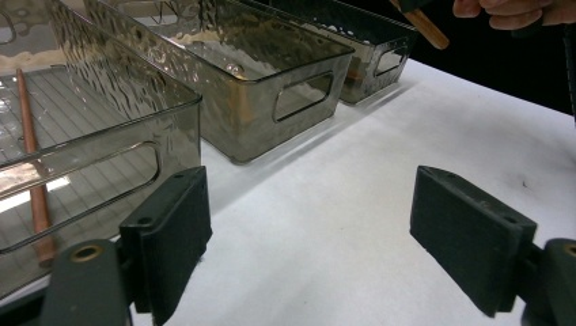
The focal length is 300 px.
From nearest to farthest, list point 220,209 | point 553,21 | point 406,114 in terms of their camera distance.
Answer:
point 220,209 < point 553,21 < point 406,114

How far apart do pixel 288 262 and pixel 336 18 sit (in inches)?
17.12

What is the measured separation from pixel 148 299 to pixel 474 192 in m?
0.087

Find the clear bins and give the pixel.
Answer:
(272, 75)

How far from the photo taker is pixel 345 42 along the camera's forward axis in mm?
331

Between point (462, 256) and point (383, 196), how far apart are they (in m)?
0.174

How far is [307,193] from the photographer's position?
23.6 centimetres

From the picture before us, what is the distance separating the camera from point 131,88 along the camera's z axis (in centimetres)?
23.8

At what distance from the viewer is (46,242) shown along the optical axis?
0.143 meters

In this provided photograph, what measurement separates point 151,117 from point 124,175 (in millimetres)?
90

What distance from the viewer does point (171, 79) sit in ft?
0.629

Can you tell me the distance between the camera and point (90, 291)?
0.173ft

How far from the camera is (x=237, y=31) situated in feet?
1.302

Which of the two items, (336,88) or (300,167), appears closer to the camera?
(300,167)

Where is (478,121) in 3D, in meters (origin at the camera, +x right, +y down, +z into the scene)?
(0.258, -0.055, 0.392)

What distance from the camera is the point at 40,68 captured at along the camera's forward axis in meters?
0.314

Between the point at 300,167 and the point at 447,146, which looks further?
the point at 447,146

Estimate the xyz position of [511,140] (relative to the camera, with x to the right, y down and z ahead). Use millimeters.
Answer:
(282, -28, 366)
